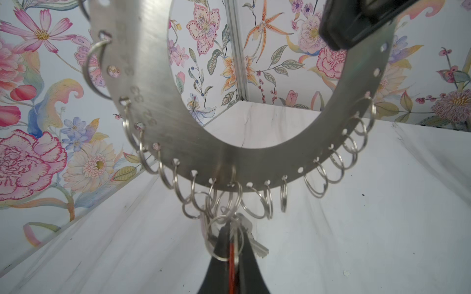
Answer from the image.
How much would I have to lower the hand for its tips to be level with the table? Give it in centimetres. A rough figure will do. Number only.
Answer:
22
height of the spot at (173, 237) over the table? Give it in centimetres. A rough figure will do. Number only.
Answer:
0
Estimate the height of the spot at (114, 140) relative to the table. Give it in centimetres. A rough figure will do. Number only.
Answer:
10
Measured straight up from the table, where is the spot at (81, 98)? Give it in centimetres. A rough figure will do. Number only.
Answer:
23
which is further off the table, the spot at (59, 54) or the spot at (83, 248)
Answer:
spot at (59, 54)
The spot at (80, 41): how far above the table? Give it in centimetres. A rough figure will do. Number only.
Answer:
34
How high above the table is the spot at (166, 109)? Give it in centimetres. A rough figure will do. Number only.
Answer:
28
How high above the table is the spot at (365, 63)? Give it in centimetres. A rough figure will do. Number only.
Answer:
28
